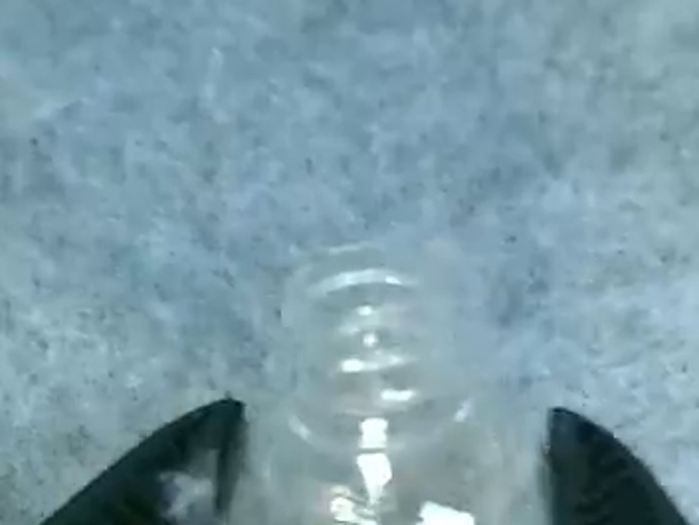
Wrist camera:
Camera distance of pixel (x=597, y=422)? In cm, please. Roughly is fine.

13 cm.

Depth estimate for pixel (x=329, y=325), please. In cm, please. Roughly is fine.

13 cm.

From pixel (x=690, y=80), how far is pixel (x=426, y=129)? In cm, please. Roughly is fine.

3 cm.

Find the depth of pixel (x=690, y=80). In cm, please. Roughly is fine.

11 cm.

i need the depth for pixel (x=400, y=50)
In cm, please. Roughly is fine.

11 cm.

Tell me if pixel (x=616, y=109) is nearer to the camera than 15 cm. Return a boolean.

True

Tell me the distance from the viewpoint to pixel (x=426, y=129). In cm, please. Roughly is fine.

11 cm.

what's the real distance pixel (x=597, y=422) to pixel (x=329, y=325)
In cm, please. Roughly is fine.

4 cm.

